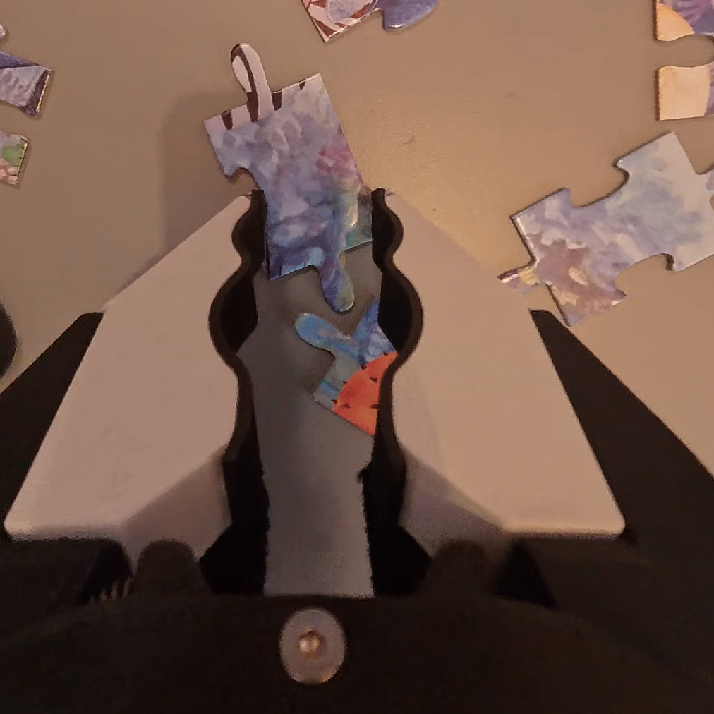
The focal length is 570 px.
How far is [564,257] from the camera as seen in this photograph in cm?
15.5

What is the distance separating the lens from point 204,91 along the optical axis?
142 millimetres

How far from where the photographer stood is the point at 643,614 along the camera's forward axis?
2.49 inches

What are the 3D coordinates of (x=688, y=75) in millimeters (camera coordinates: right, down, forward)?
(86, -75, 142)

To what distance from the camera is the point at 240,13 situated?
13.7cm

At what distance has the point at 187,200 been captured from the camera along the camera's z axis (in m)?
0.149

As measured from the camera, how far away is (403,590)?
0.180 meters

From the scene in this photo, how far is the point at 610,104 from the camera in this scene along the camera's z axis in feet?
0.479

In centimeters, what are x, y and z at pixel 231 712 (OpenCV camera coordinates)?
(-1.0, 2.7, 5.1)

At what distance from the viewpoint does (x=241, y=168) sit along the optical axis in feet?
0.480

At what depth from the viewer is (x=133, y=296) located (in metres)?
0.094
